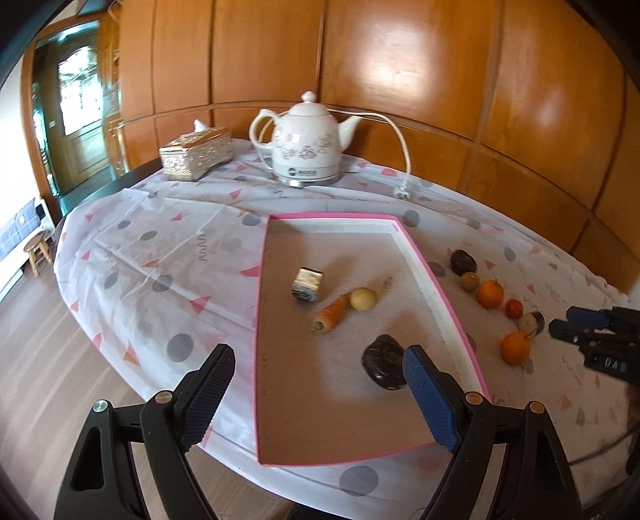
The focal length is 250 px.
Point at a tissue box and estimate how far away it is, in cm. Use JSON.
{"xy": [196, 154], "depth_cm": 47.3}
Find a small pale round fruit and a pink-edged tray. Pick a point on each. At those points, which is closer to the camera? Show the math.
Small pale round fruit: at (363, 299), depth ≈ 23.9 cm
Pink-edged tray: at (420, 260), depth ≈ 28.2 cm
Depths: 23.9 < 28.2
Closer: small pale round fruit
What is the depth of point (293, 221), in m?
0.339
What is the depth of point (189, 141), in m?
0.455
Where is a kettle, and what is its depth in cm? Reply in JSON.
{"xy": [308, 140], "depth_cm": 41.4}
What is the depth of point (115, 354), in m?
0.209
